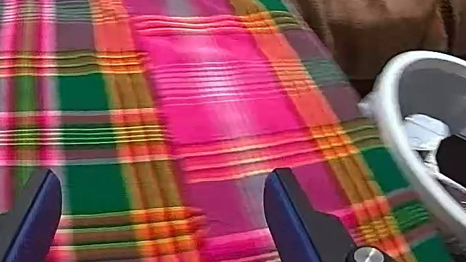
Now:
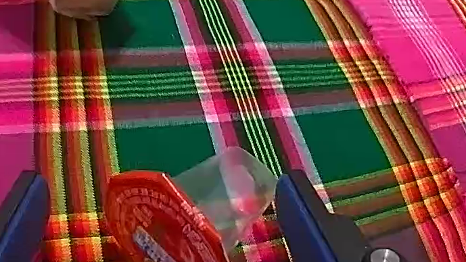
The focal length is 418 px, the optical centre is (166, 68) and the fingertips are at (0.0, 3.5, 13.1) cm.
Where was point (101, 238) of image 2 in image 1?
out of view
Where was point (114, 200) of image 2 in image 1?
out of view
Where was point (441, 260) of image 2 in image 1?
out of view
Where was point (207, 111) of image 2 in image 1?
[0, 157]
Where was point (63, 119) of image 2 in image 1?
out of view
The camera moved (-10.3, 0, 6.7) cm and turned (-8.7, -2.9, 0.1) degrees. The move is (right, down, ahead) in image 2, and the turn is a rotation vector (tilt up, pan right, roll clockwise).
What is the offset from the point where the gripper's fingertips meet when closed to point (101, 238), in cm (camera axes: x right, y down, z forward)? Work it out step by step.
Match in image 1: out of view, so can't triangulate
Estimated depth ≈ 12.9 cm
Right of the camera ≈ -2.1 cm
Down from the camera ≈ 5.6 cm
Offset = (right, down, depth) - fingertips = (-2.1, 5.6, 12.9) - (0.0, 3.5, 13.1) = (-2.1, 2.1, -0.2) cm
Between the fingers? no
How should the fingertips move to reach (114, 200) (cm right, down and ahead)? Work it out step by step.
Match in image 1: out of view, so can't triangulate
Estimated depth ≈ 11.4 cm
Right of the camera ≈ -1.5 cm
Down from the camera ≈ 3.8 cm
Offset = (right, down, depth) - fingertips = (-1.5, 3.8, 11.4) - (0.0, 3.5, 13.1) = (-1.5, 0.3, -1.7) cm
Between the fingers? yes
